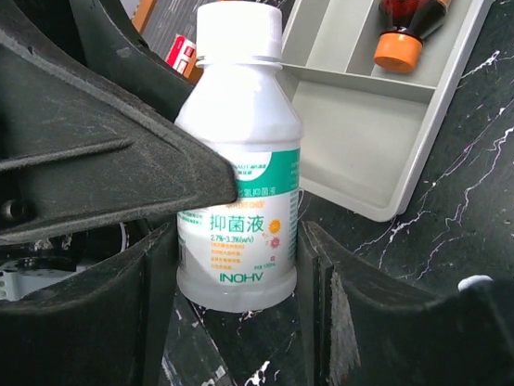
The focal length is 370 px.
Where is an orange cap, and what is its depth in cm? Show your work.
Position in the image: (397, 55)
Edge pixels: (378, 46), (417, 59)
Span in the image = sqrt((417 - 378)^2 + (59 - 46)^2) = 41 px
Actual span ≈ 2.7 cm
Distance = focal length * actual span / span in the image = 370 * 2.7 / 41 = 24.4 cm
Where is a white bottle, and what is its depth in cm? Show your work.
Position in the image: (237, 245)
Edge pixels: (237, 1), (241, 311)
Span in the image = sqrt((241 - 237)^2 + (311 - 1)^2) = 310 px
Actual span ≈ 9.8 cm
Distance = focal length * actual span / span in the image = 370 * 9.8 / 310 = 11.7 cm
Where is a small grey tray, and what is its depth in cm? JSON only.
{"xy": [372, 120], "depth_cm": 27.7}
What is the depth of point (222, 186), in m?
0.11
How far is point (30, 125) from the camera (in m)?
0.12
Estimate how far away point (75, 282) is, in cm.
8.2
